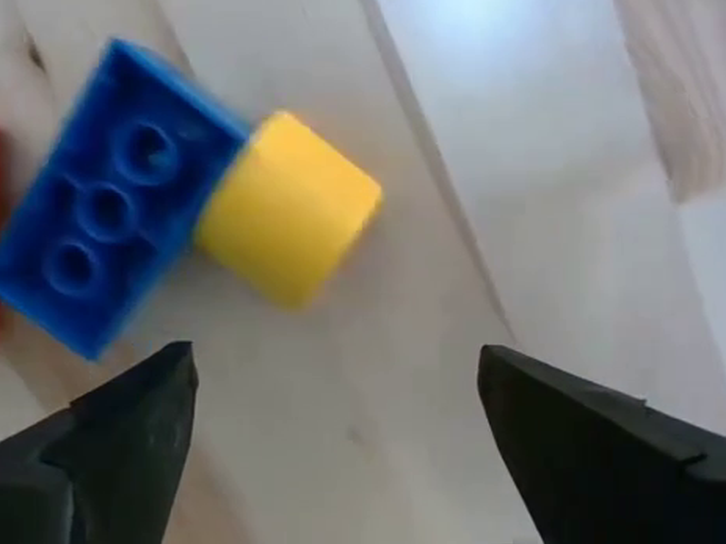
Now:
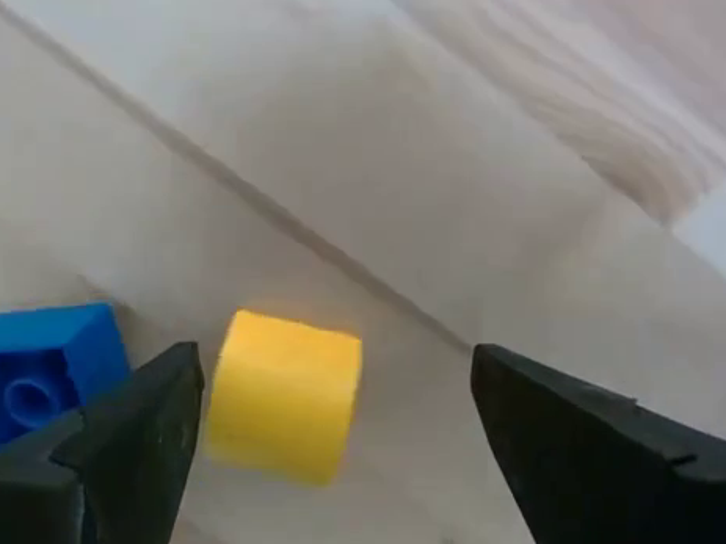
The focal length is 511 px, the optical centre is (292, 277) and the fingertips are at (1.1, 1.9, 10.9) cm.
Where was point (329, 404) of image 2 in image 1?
[330, 231]
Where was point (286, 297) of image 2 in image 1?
[335, 120]
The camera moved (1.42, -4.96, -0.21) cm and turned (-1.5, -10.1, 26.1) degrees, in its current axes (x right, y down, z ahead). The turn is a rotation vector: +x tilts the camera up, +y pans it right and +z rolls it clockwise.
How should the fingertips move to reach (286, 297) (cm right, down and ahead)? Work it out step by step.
Match in image 1: (335, 120)
Lens distortion: small
Without the rotation = (335, 120) rotated by (1.5, 10.1, -26.1) degrees = (346, 79)
Disparity in y = 79 − 297 = -218 px
Pixels from centre = 79 − 277 = -198 px
Depth = (focal length × move down − pixels from centre × move ahead) / disparity = (511 × (-4.96) − (-198) × (-0.21)) / (-218) = (-2534.56 − 41.58) / (-218) = -2576.14 / (-218) = 11.8 cm
Right of the camera = (x − centre x) × depth / focal length = (286 − 292) × 11.8 / 511 = -0.1 cm
Down from the camera = (y − centre y) × depth / focal length = (297 − 277) × 11.8 / 511 = 0.5 cm
From the fingertips = (right, down, depth) − fingertips = (-0.1, 0.5, 11.8) − (1.1, 1.9, 10.9) = (-1.2, -1.4, 0.9) cm
Between the fingers? maybe
